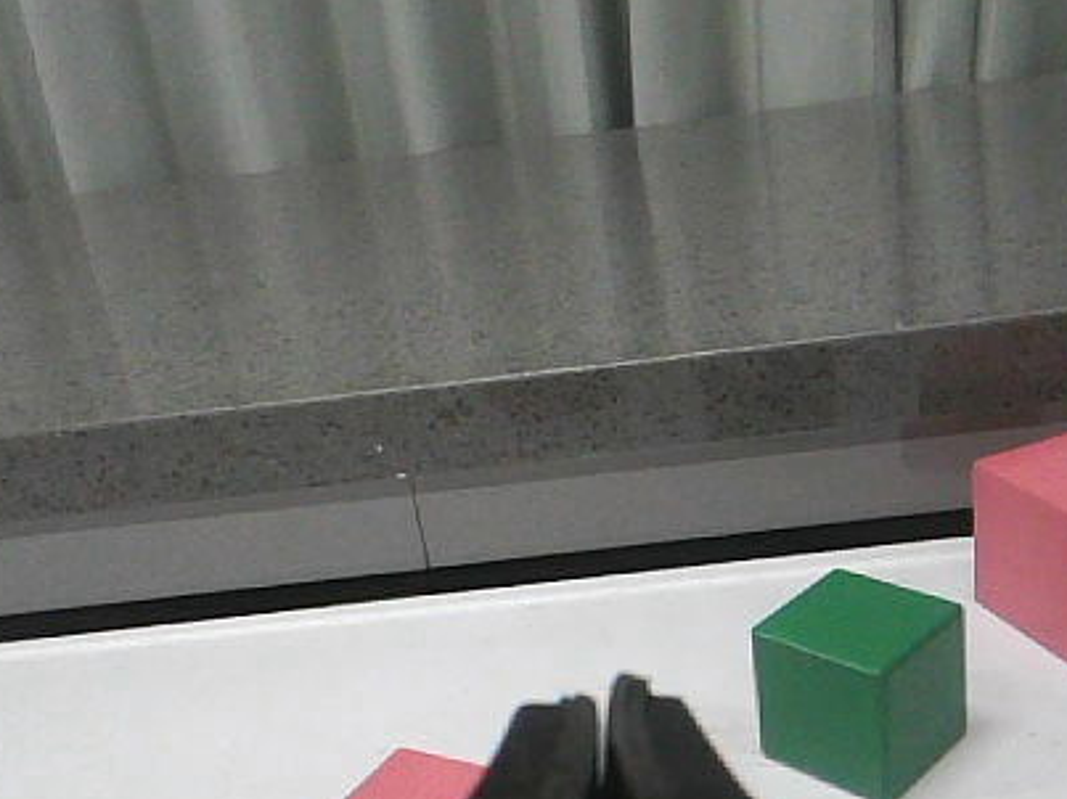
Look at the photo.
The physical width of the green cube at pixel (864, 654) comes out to 3 inches.
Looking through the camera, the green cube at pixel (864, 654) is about 15 inches away.
